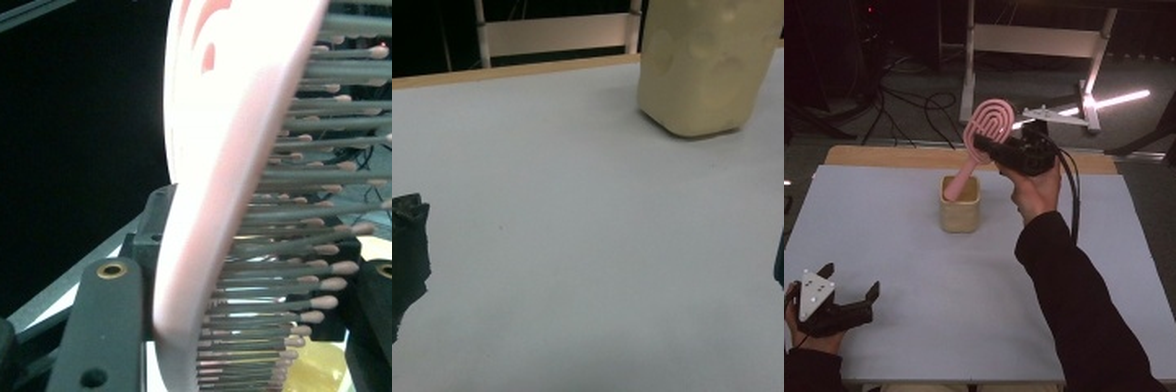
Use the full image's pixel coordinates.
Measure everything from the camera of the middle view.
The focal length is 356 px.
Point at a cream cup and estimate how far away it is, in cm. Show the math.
Position in the image: (704, 66)
Opposite edges: (641, 68), (768, 68)
Size in the image = 768 - 641 = 127 px
Physical size ≈ 9.9 cm
Depth = focal length × physical size / size in the image = 356 × 9.9 / 127 = 27.8 cm
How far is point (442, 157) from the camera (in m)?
0.275
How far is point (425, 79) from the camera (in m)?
0.459
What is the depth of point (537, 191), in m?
0.242
